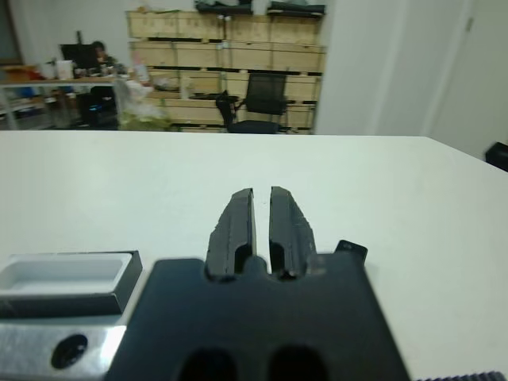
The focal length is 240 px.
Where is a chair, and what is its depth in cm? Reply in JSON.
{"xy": [263, 98], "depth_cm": 233.2}
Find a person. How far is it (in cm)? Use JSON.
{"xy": [98, 51], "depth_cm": 290.1}
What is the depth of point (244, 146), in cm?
56.7
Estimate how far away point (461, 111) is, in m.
2.078
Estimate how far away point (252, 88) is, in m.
2.340
